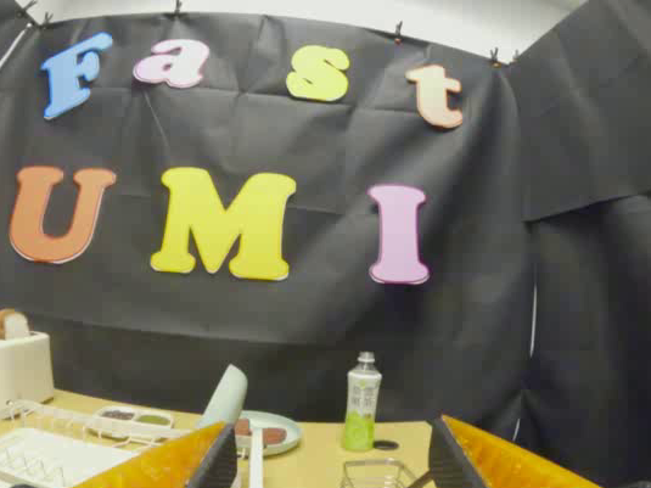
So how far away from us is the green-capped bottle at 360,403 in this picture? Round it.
The depth is 25 inches.

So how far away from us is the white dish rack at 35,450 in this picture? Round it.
The depth is 15 inches.

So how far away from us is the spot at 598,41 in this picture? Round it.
The depth is 31 inches.

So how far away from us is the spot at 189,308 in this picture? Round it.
The depth is 36 inches.

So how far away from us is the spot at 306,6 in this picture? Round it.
The depth is 47 inches.

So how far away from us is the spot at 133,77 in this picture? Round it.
The depth is 39 inches.

